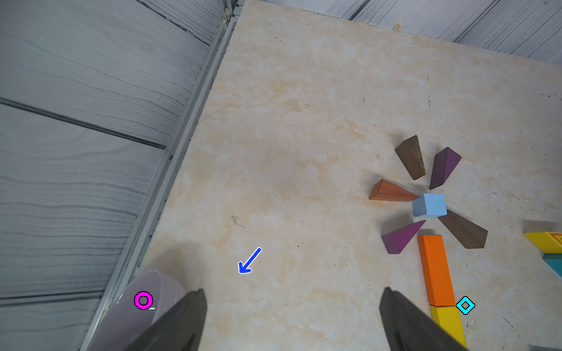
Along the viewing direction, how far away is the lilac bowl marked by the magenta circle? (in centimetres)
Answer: 25.0 cm
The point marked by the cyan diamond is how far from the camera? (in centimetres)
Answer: 27.6 cm
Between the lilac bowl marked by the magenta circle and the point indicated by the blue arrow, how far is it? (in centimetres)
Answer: 12.4 cm
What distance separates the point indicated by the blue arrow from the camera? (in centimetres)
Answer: 28.1 cm
